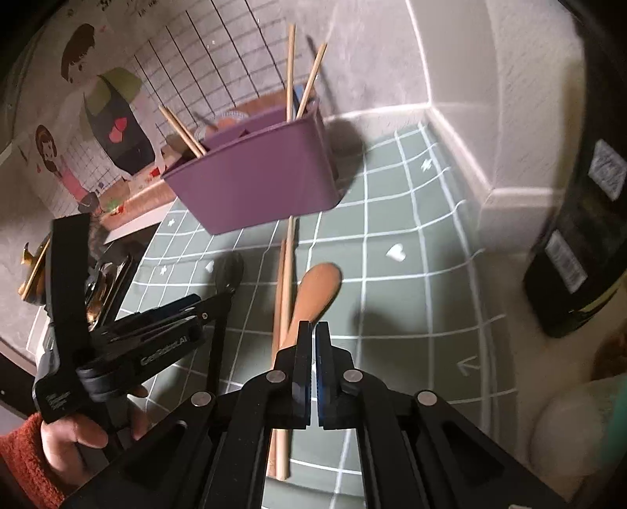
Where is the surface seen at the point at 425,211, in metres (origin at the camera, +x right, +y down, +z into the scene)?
(0.101, -0.048, 0.195)

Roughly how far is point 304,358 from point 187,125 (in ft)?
1.337

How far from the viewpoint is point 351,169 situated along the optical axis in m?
0.281

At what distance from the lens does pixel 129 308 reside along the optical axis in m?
0.276

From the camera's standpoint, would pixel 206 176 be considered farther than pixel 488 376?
Yes

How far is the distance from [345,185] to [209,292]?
0.631ft

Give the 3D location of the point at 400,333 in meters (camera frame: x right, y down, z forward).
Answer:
(0.060, 0.046, 0.153)

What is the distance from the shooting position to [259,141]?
0.190 metres

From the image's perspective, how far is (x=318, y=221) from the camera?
0.248 metres

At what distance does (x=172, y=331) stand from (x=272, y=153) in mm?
167

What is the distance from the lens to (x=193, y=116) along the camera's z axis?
301 millimetres

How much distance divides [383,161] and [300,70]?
16.4cm

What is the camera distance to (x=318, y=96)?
0.872ft

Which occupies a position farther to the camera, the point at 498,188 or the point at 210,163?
the point at 210,163

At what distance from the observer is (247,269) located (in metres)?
0.237

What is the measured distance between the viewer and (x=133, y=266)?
13.58 inches

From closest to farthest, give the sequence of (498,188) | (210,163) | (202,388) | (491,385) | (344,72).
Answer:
(491,385), (498,188), (202,388), (210,163), (344,72)

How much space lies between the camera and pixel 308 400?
76mm

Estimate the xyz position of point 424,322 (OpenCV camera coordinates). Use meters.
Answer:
(0.077, 0.039, 0.151)

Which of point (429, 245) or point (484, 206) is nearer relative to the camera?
point (484, 206)

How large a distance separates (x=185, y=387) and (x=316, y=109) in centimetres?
28.0

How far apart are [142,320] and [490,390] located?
0.264 metres

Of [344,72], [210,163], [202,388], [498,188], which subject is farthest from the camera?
[344,72]
